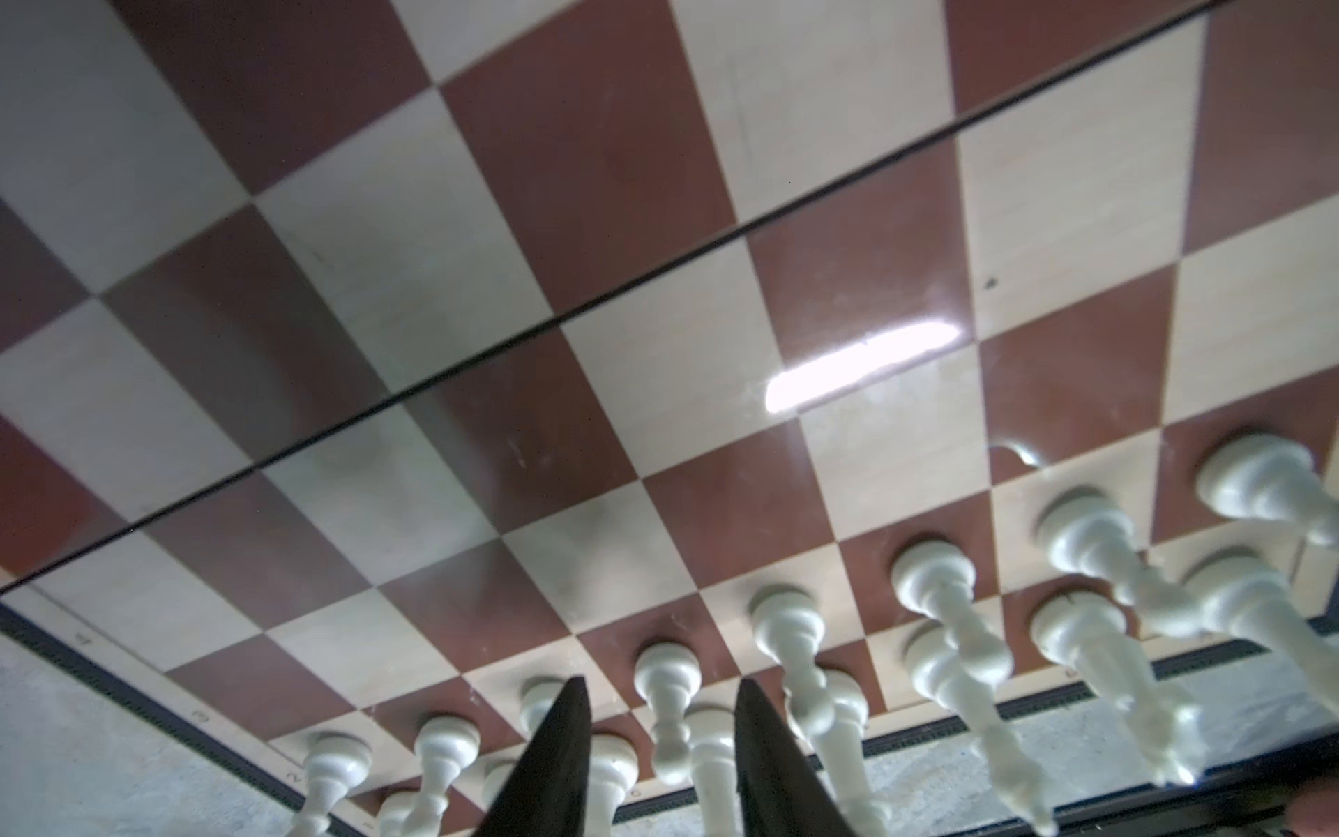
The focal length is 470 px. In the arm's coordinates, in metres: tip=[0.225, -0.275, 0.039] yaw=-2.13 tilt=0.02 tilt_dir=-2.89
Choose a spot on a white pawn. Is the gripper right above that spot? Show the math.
White pawn: pixel (667, 677)
Going straight down, the gripper lands at: (654, 631)
Gap right in the image ≈ 0.003 m
Gap up in the image ≈ -0.010 m
Image right, in the arm's axes = (cos(yaw), sin(yaw)) = (cos(-2.13), sin(-2.13)) = (-0.531, -0.848)
Image up, in the arm's axes = (-sin(yaw), cos(yaw)) = (0.848, -0.531)
Move = gap right × image right + gap up × image up = 0.003 × (-0.531, -0.848) + (-0.010) × (0.848, -0.531) = (-0.010, 0.003) m
Goal = tip + move = (0.225, -0.275) + (-0.010, 0.003) = (0.215, -0.272) m
Distance to move = √((-0.010)² + 0.003²) = 0.010 m
Lined up (within 0.02 m)? 0.010 < 0.02, so yes
